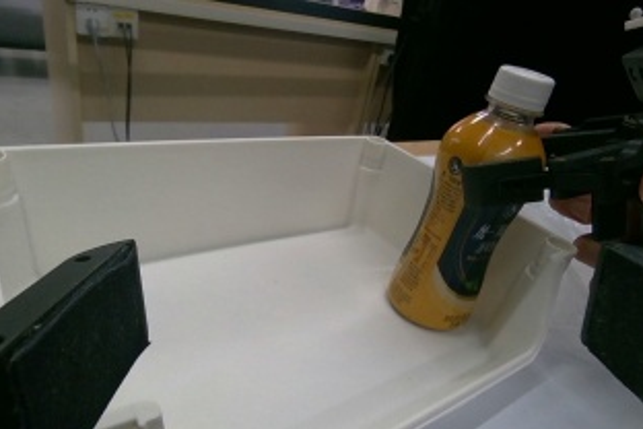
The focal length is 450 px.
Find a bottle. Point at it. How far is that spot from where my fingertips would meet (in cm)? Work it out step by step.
Where the fingertips would meet: pixel (357, 273), depth ≈ 11.2 cm
Bottle: pixel (464, 221), depth ≈ 26.0 cm
Ahead = object depth - fingertip depth = 26.0 - 11.2 = 14.8 cm
Right of the fingertips ≈ 7.6 cm
Down from the fingertips ≈ -2.1 cm
Straight-line distance = √(ahead² + right² + down²) = √(14.8² + 7.6² + (-2.1)²) = 16.8 cm
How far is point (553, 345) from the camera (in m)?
0.31
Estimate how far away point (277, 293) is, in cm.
30.5
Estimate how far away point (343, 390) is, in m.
0.24
